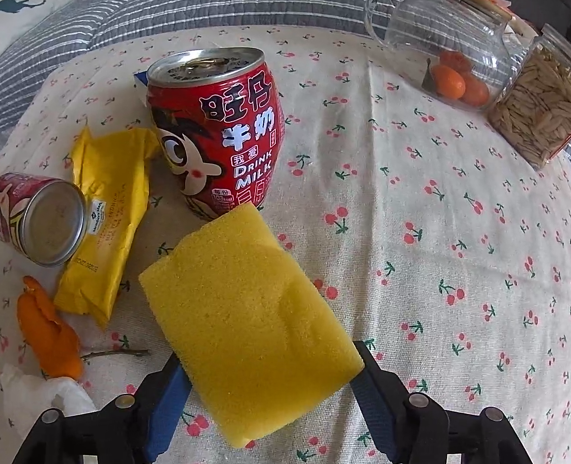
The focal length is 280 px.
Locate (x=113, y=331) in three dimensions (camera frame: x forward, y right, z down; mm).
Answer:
(120, -92, 50)

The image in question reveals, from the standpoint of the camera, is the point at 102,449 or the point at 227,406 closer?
the point at 102,449

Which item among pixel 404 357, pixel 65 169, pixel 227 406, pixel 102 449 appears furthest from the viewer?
pixel 65 169

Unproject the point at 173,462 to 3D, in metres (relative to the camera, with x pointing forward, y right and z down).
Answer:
(0.091, -0.054, 0.109)

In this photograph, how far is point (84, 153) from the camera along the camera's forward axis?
0.495 ft

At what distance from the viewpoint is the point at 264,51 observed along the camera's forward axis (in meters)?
0.240

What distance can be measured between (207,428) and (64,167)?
221 millimetres

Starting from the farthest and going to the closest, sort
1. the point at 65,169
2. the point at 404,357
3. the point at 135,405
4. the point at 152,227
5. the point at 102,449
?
the point at 65,169 → the point at 152,227 → the point at 404,357 → the point at 135,405 → the point at 102,449

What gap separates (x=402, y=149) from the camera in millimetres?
180

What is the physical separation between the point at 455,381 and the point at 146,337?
6.53 inches

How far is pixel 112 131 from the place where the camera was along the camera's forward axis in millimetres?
187

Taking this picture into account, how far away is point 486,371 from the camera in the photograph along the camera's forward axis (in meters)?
0.114

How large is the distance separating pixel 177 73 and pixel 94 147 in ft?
0.347

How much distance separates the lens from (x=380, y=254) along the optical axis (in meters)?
0.141

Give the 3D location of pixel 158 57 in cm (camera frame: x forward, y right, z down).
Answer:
(24.0, -13.3, -19.9)

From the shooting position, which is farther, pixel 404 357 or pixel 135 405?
pixel 404 357

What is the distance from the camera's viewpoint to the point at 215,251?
0.110m

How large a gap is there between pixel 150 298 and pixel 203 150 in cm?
6.5

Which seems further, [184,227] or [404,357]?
[184,227]

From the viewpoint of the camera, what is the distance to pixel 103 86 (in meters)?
0.221

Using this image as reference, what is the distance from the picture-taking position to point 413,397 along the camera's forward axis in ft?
0.225

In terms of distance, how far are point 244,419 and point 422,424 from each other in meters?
0.061
